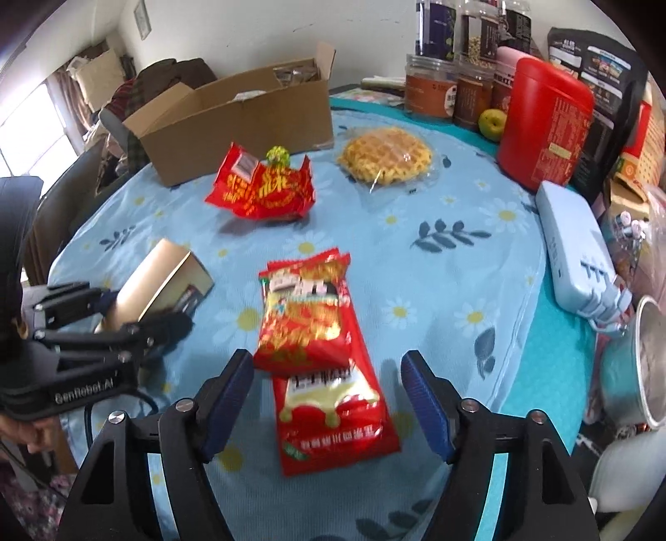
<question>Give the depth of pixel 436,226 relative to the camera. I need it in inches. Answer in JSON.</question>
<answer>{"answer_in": 7.3}</answer>
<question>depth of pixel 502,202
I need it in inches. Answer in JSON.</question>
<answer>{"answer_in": 7.8}</answer>
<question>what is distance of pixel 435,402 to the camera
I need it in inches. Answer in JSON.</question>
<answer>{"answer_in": 2.9}</answer>
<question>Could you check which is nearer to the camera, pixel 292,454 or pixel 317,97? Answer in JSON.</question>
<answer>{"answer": "pixel 292,454"}</answer>
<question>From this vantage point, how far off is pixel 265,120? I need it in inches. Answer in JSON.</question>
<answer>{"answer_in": 8.9}</answer>
